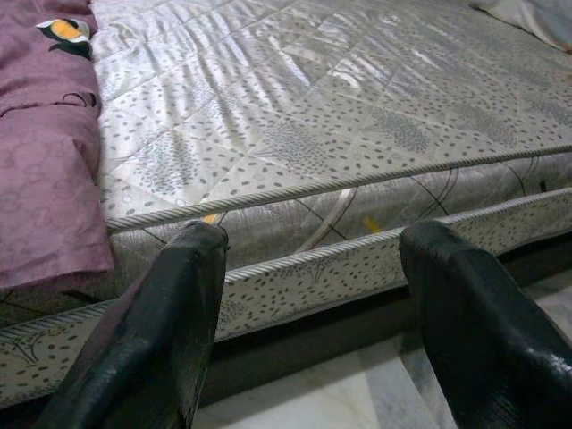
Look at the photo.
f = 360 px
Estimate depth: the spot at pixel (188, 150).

399 millimetres

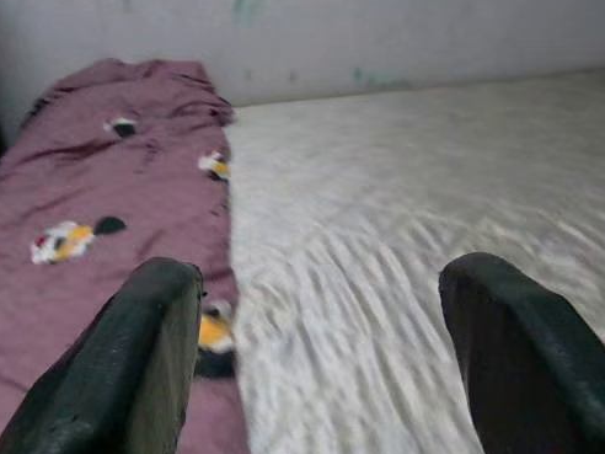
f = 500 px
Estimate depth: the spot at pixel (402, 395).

479 millimetres

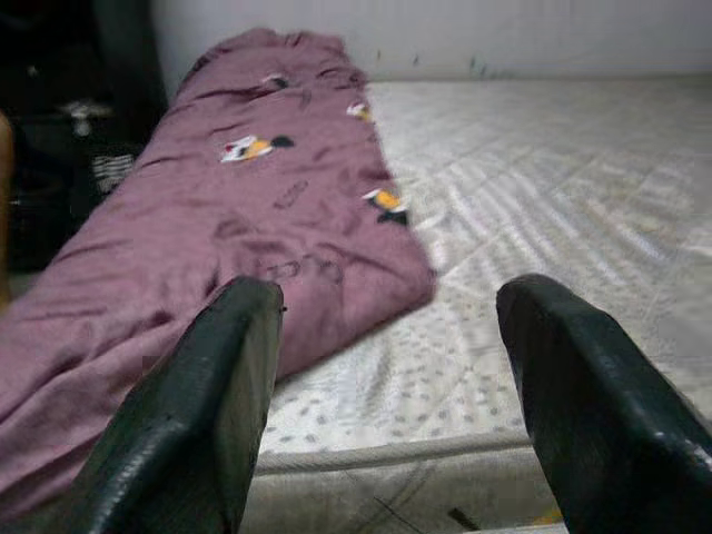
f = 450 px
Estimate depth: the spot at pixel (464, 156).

850 millimetres

